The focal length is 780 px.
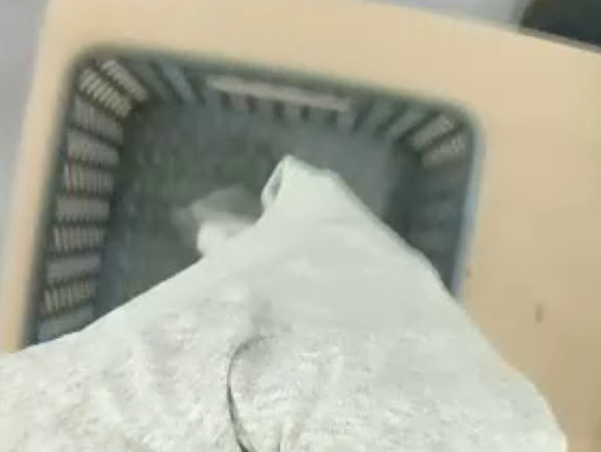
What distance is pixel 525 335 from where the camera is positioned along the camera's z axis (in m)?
0.517

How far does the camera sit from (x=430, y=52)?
1.690 ft

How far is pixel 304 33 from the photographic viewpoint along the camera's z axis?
0.514 metres

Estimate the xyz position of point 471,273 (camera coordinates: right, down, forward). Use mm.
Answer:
(116, 31, 516)

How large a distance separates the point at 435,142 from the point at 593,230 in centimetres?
15.2

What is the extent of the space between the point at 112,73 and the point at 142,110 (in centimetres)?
8.1

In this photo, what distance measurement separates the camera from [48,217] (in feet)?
1.285

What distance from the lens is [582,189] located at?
51.7 centimetres

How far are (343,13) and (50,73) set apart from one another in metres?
0.204

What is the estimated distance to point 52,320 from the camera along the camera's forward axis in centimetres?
41.8

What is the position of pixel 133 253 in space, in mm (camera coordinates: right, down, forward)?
(-111, 18, 508)

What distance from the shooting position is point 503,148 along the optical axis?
1.693 ft

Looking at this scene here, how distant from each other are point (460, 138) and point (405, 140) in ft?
0.320

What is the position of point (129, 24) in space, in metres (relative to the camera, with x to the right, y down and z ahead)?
(-0.116, -0.139, 0.511)

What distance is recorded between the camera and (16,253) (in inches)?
20.10

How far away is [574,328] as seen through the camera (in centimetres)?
51.8

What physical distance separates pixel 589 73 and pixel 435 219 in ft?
0.573
